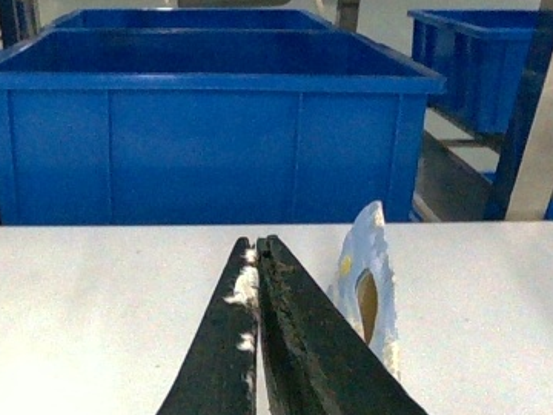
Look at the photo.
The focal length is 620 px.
How far does the bag at pixel 364,278 sit to either side of the jaws, in meters? A rough figure will do.
Answer:
0.08 m right
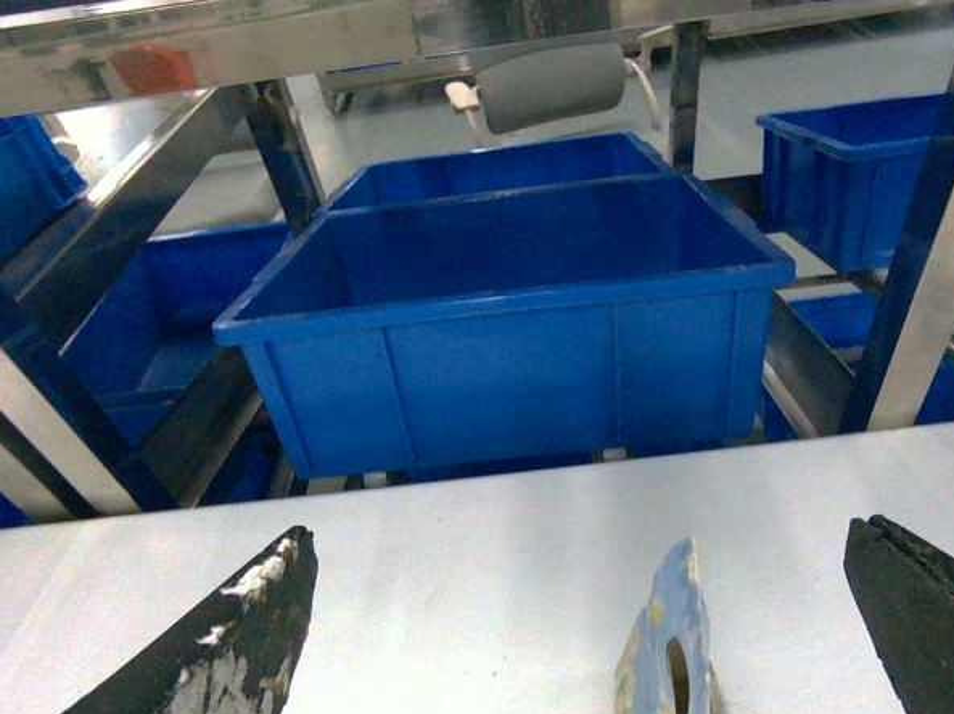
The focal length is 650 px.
How far does the bag at pixel 663,676 sit to either side of the jaws, in meters? A rough figure will do.
Answer:
0.05 m right
